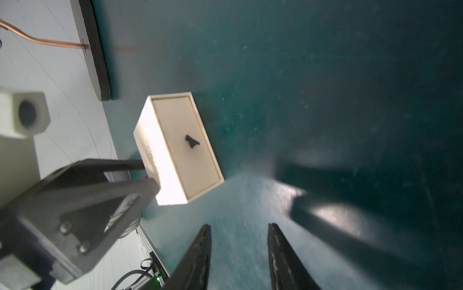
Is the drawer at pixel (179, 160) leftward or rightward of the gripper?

left

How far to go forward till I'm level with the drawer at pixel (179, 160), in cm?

4.7

